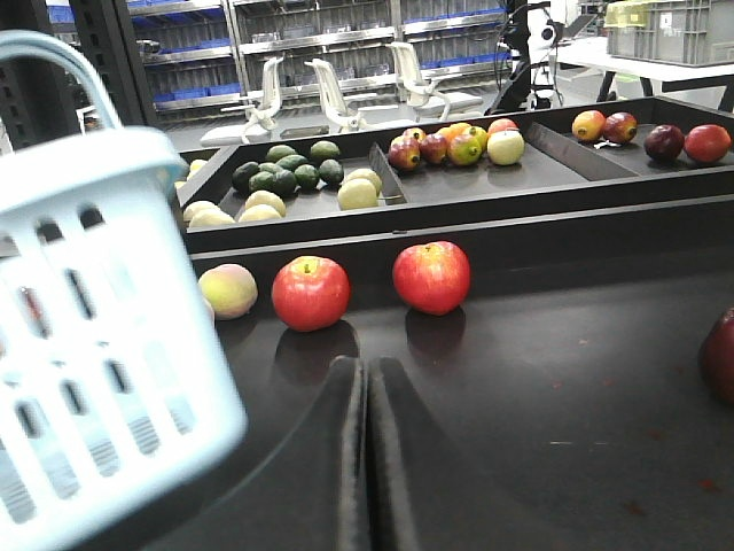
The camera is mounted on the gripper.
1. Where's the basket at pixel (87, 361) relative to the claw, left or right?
left
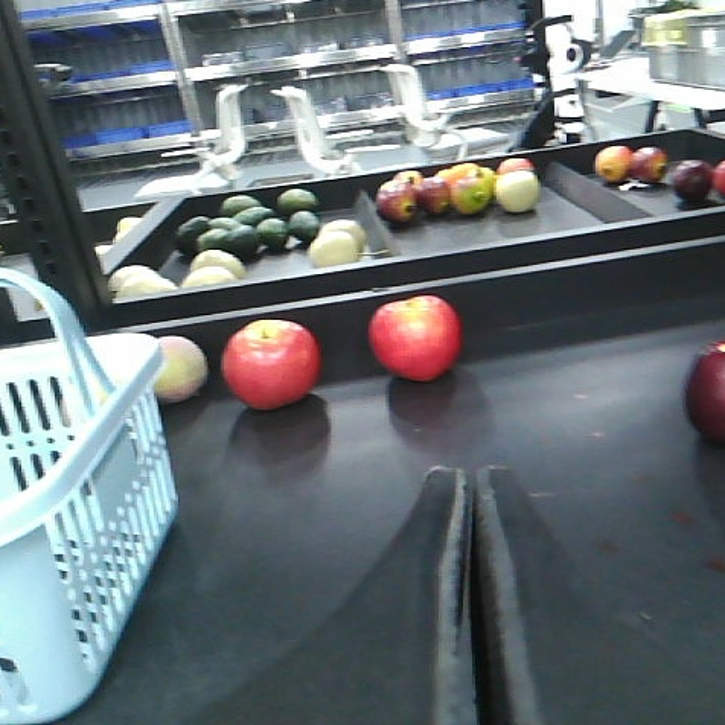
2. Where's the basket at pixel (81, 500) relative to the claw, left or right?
left
